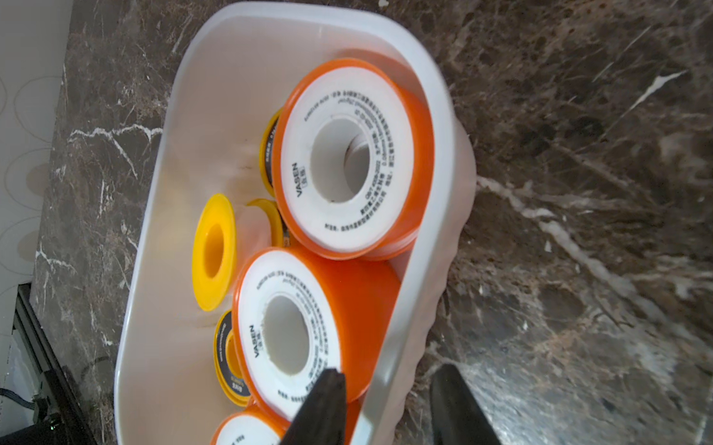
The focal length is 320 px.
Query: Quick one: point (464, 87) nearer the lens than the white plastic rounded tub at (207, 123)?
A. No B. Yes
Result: B.
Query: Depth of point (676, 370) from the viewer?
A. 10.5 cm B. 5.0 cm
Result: A.
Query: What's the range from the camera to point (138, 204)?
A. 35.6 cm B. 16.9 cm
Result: A.
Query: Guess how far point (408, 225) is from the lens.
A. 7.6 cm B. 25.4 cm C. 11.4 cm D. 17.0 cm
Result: C.
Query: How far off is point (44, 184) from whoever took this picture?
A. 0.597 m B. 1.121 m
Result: A.
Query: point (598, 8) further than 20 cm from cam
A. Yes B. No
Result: B.
